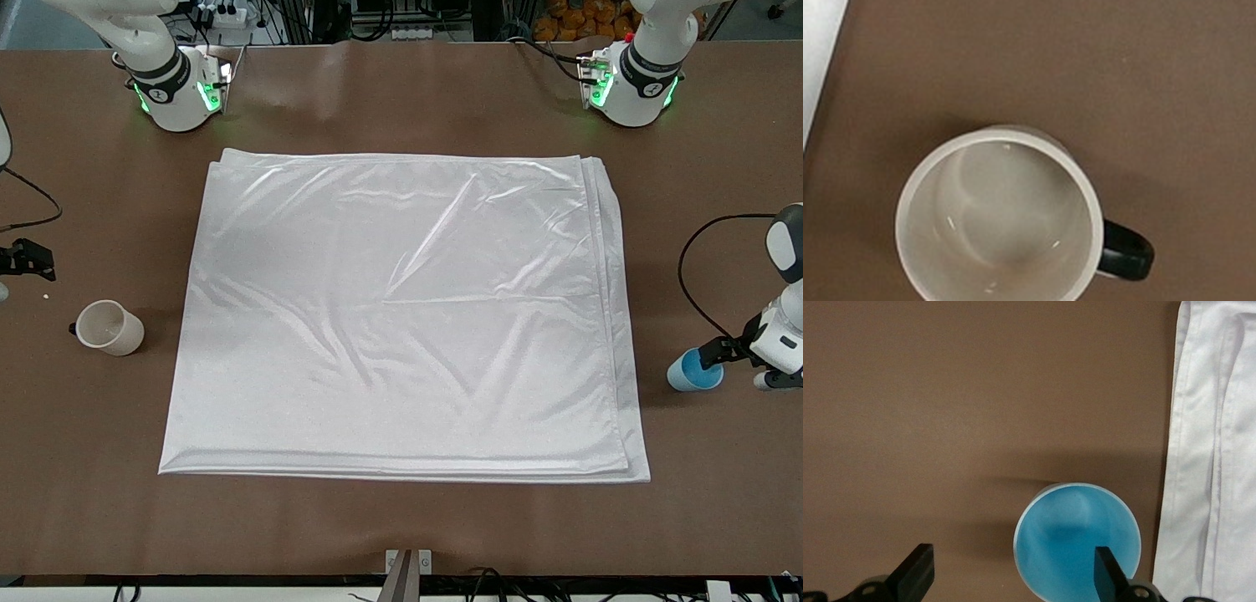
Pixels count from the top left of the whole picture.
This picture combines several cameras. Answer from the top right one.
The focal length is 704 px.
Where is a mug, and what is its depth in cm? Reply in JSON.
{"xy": [997, 232], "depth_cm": 40.7}
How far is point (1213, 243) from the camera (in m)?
0.411
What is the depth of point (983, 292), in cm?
36.3
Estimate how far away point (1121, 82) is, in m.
0.395
